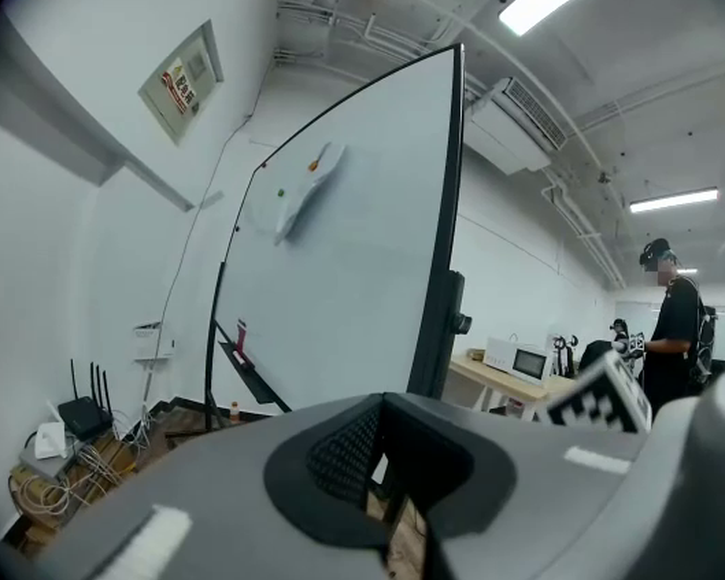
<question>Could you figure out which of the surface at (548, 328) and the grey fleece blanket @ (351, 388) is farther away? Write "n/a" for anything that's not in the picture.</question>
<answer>n/a</answer>
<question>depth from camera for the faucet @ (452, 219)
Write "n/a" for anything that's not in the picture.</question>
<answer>n/a</answer>
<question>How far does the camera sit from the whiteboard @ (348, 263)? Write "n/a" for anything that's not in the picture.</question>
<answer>35 centimeters</answer>
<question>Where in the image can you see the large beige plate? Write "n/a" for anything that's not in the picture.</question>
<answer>n/a</answer>
